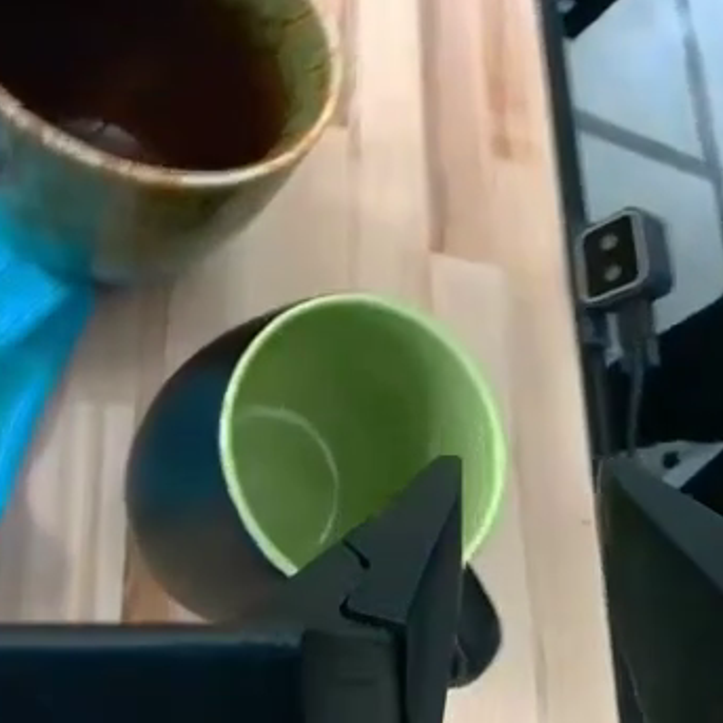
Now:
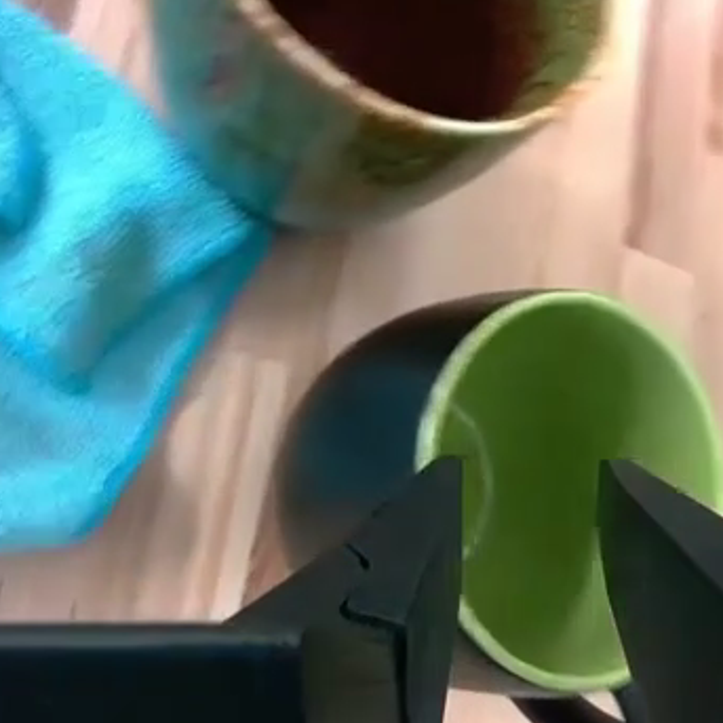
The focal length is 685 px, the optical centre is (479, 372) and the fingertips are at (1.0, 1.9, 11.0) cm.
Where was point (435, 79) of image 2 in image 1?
[205, 134]
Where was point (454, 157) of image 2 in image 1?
[222, 203]
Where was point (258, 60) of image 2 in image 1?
[26, 153]
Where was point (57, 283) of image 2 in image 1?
out of view
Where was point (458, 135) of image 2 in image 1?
[215, 187]
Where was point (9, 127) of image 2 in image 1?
out of view
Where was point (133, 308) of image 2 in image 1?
out of view
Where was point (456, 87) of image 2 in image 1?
[235, 140]
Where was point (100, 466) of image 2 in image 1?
out of view
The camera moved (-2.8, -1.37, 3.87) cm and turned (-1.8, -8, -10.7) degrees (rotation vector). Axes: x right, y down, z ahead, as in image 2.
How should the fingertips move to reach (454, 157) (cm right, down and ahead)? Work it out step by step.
In image 1: (222, 203)
Lens distortion: small
Without the rotation = (222, 203) rotated by (1.8, 8, 10.7) degrees = (360, 152)
Shift in x = 360 - 454 = -94 px
Pixels from centre = 360 - 479 = -119 px
Depth = (focal length × move right - pixels from centre × move ahead) / shift = (685 × (-2.8) - (-119) × 3.87) / (-94) = (-1918 - (-460.53)) / (-94) = -1457.47 / (-94) = 15.5 cm
Right of the camera = (x - centre x) × depth / focal length = (454 - 479) × 15.5 / 685 = -0.6 cm
Down from the camera = (y - centre y) × depth / focal length = (157 - 372) × 15.5 / 685 = -4.9 cm
From the fingertips = (right, down, depth) - fingertips = (-0.6, -4.9, 15.5) - (1.0, 1.9, 11.0) = (-1.6, -6.8, 4.5) cm
Between the fingers? no
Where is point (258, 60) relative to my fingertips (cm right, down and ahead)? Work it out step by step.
In image 1: (26, 153)
Lens distortion: too large to triangulate
Depth by eye ≈ 12.5 cm
Right of the camera = (x - centre x) × depth / focal length = (258 - 479) × 12.5 / 685 = -4.0 cm
Down from the camera = (y - centre y) × depth / focal length = (60 - 372) × 12.5 / 685 = -5.7 cm
From the fingertips = (right, down, depth) - fingertips = (-4.0, -5.7, 12.5) - (1.0, 1.9, 11.0) = (-5.0, -7.6, 1.5) cm
Between the fingers? no
